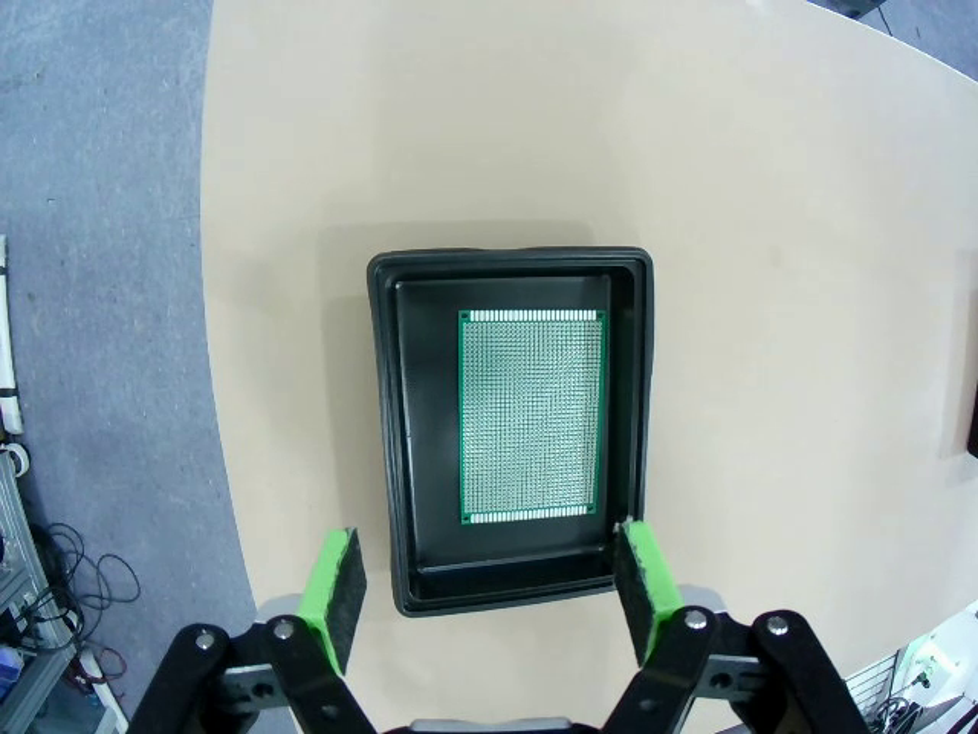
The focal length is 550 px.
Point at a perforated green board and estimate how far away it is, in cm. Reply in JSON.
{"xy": [531, 366], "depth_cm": 29.1}
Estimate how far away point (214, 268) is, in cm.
25.7
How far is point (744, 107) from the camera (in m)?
0.28
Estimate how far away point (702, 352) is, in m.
0.31
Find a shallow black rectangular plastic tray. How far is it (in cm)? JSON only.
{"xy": [450, 566], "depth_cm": 30.6}
